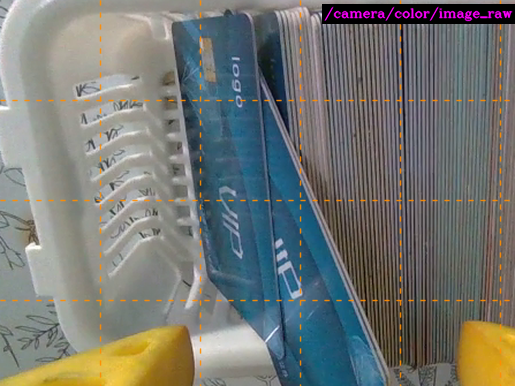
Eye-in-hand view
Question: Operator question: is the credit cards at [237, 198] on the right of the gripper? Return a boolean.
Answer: false

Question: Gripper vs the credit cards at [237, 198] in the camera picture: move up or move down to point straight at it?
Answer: Nudge it up.

